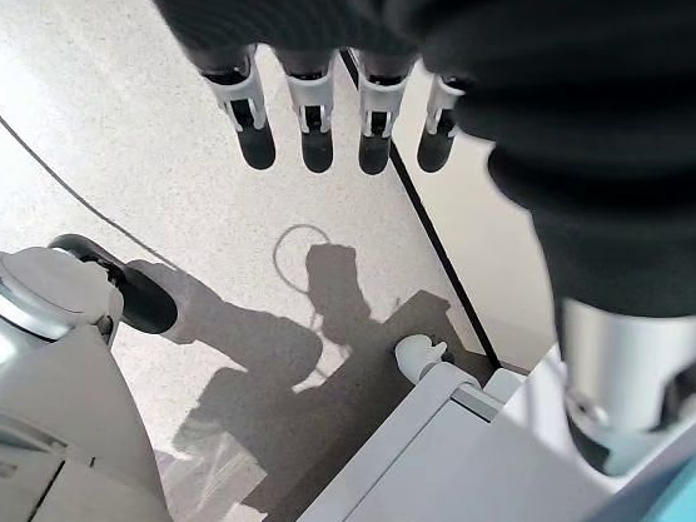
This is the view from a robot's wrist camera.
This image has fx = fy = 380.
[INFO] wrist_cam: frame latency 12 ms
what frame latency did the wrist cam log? 12 ms
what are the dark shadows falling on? the pale speckled floor
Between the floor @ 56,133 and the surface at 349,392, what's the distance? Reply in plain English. It's about 664 millimeters.
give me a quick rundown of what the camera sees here The view looks down at a pale speckled floor with strong shadows across it, next to a plain light wall. Black-tipped robot fingers and a dark ribbed sleeve fill the top and right, with a white and black mechanical part at the left. A white cabinet-like unit sits at the lower right.
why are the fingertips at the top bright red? They aren't red, the fingertips are black.
